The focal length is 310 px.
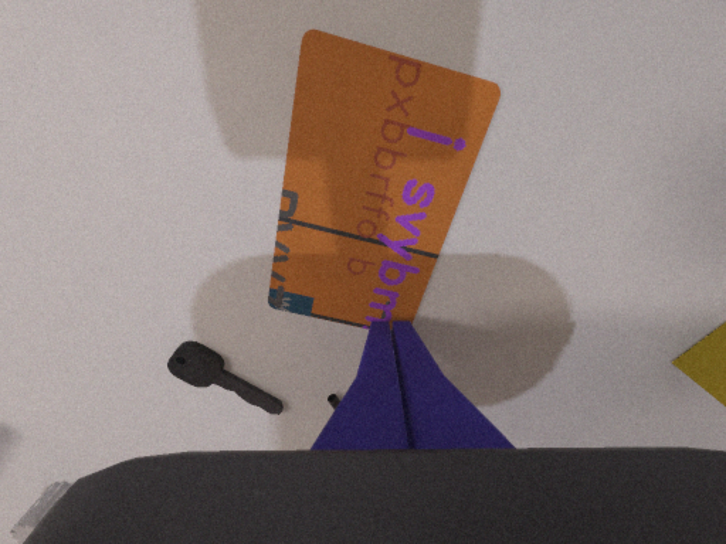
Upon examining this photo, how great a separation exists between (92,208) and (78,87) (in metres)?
0.035

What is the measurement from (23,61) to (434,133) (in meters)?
0.113

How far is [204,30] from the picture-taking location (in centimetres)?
7.9

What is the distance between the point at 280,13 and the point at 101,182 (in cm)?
7.4

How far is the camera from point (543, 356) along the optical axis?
0.123 metres

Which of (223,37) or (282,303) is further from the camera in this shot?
(282,303)

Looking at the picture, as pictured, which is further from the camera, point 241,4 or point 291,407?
point 291,407

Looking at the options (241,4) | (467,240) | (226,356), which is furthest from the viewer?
(226,356)

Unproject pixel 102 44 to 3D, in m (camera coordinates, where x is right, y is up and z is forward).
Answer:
(-0.068, 0.059, 0.081)

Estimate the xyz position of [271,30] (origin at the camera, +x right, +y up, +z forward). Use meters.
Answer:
(-0.023, 0.061, 0.079)

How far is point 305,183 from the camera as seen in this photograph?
0.095 metres

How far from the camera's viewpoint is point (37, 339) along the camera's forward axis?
0.412 feet

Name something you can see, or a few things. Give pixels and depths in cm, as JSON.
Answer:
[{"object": "key", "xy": [210, 370], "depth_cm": 12.6}, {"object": "card", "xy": [372, 179], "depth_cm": 9.4}]

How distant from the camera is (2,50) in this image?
0.082 m

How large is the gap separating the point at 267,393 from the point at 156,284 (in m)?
0.063

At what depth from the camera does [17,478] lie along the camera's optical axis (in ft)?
0.554

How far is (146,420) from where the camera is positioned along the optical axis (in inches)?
5.72

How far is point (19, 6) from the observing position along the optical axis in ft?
0.256
